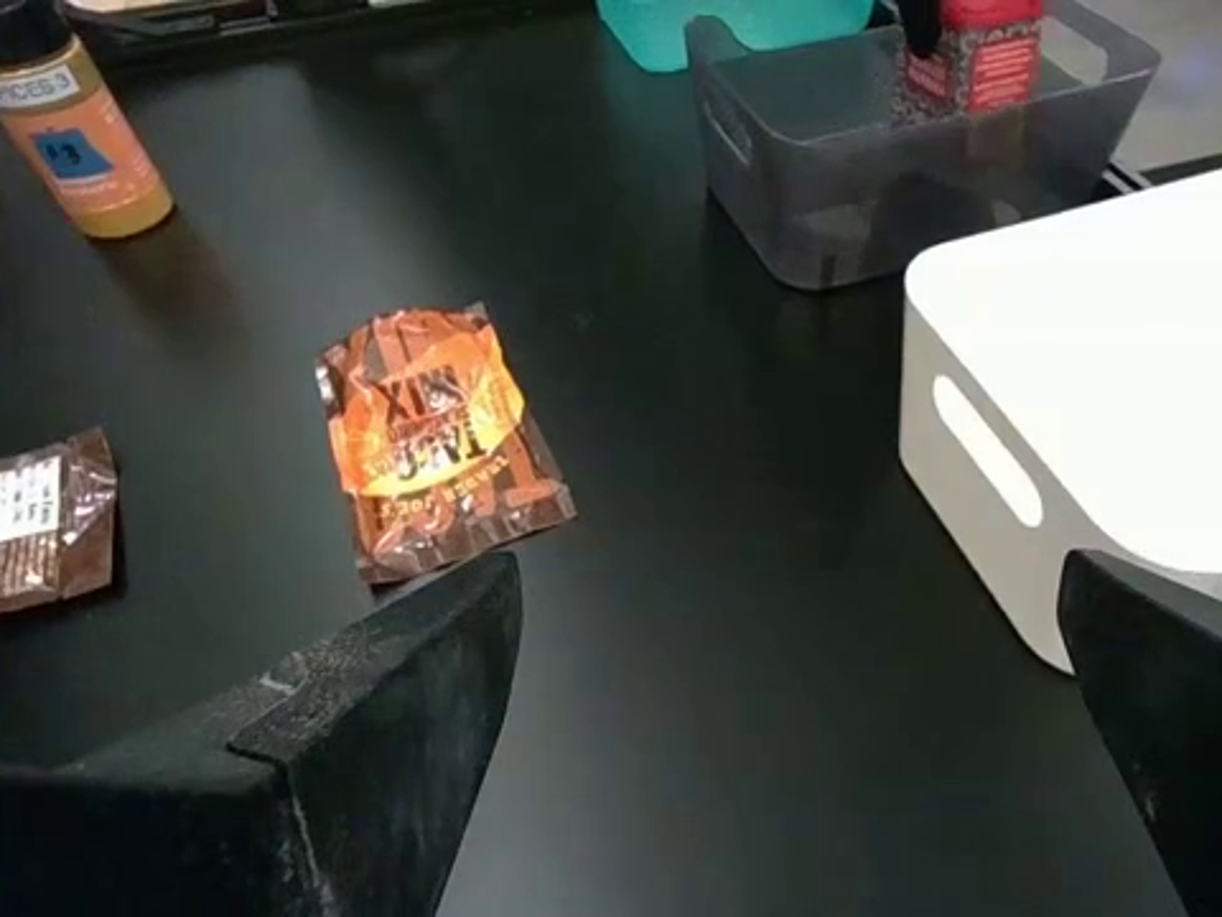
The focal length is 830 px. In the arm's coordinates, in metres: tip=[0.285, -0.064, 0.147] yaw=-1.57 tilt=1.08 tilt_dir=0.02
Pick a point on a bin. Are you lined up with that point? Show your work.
Bin: pixel (971, 54)
Going straight down, the gripper lands at: (788, 900)
Offset right in the picture ≈ 0.093 m
Offset up in the picture ≈ 0.326 m
Picture right, in the arm's axes = (cos(yaw), sin(yaw)) = (cos(-1.57), sin(-1.57)) = (0.001, -1.000)
Picture up, in the arm's axes = (-sin(yaw), cos(yaw)) = (1.000, 0.001)
Move = offset right × picture right + offset up × picture up = 0.093 × (0.001, -1.000) + 0.326 × (1.000, 0.001) = (0.326, -0.093) m
New position = tip + move = (0.285, -0.064) + (0.326, -0.093) = (0.611, -0.157) m
Distance to move = √(0.326² + (-0.093)²) = 0.339 m
Lined up (within 0.02 m)? 0.339 ≥ 0.02, so no
